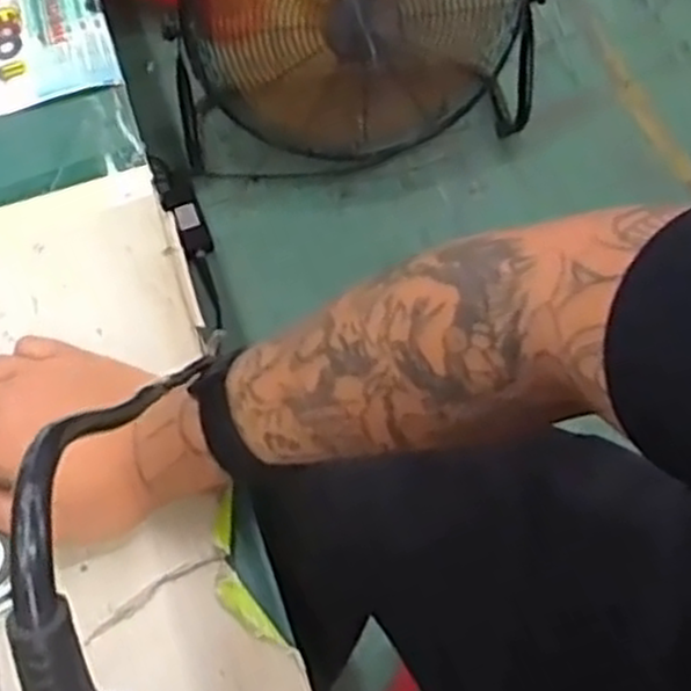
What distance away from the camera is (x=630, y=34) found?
1.72 meters

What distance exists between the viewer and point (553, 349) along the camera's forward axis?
33.9 centimetres

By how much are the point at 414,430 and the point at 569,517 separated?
205 mm

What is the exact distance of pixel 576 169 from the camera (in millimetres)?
1612

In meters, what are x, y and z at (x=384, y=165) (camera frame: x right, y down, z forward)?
(0.067, -0.310, 1.511)

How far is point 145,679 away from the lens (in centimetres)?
48.1

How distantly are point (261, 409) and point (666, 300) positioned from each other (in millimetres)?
186

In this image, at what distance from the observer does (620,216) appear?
13.33 inches

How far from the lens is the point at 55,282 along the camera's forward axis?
1.854 feet

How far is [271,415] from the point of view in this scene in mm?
426

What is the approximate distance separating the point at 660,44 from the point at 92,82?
1426 mm

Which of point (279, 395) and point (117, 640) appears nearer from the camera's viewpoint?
point (279, 395)

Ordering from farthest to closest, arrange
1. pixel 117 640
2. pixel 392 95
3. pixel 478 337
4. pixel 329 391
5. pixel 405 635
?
pixel 392 95
pixel 405 635
pixel 117 640
pixel 329 391
pixel 478 337

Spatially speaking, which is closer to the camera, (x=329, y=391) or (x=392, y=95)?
(x=329, y=391)

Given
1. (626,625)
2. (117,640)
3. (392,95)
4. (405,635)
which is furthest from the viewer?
(392,95)

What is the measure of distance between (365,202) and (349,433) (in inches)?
44.25

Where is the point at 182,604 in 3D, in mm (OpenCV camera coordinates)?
(-87, 135, 495)

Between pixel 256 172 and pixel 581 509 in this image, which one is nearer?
pixel 581 509

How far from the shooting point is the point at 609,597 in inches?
21.88

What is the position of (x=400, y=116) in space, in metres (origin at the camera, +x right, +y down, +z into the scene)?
(0.085, -0.353, 1.347)

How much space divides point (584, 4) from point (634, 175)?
0.39 metres

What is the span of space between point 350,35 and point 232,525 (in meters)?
0.92

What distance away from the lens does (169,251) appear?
1.863 feet
